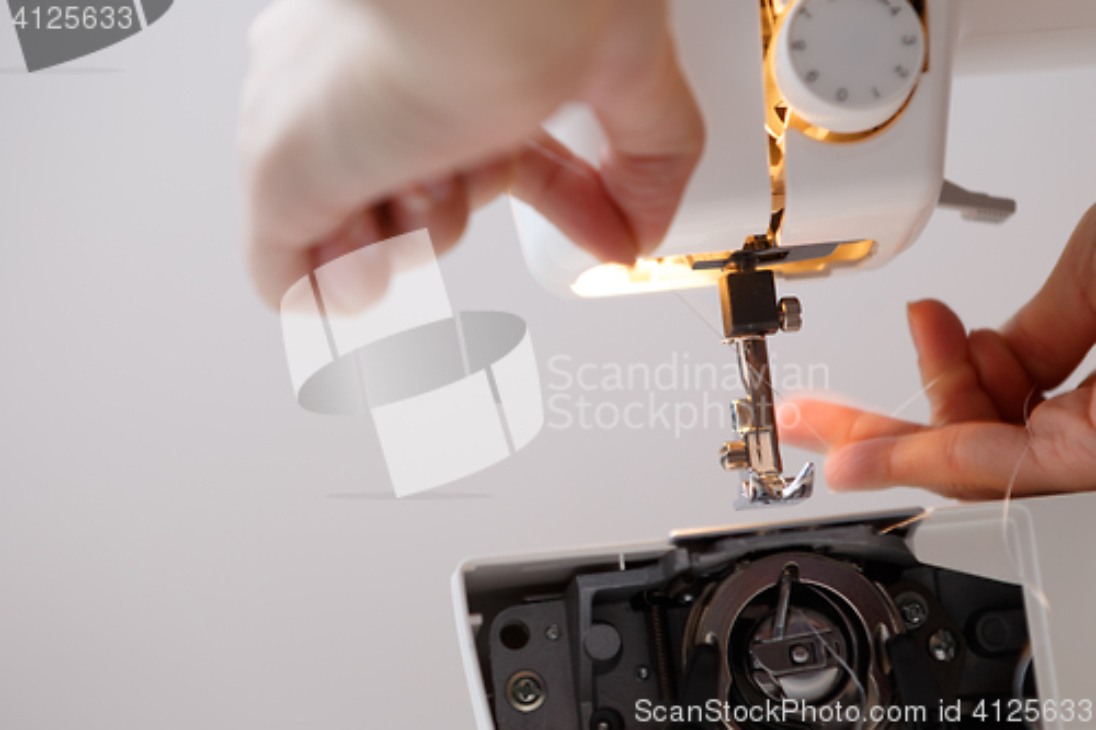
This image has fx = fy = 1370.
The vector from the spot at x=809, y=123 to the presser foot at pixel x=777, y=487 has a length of 9.5 cm.
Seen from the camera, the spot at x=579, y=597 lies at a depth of 33.5 cm.
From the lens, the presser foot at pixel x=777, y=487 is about 35.4 cm away.
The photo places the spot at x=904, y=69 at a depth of 31.1 cm.
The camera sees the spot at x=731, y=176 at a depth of 31.8 cm.
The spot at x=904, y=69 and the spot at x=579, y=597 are 14.6 cm apart.
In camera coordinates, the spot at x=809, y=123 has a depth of 31.7 cm.
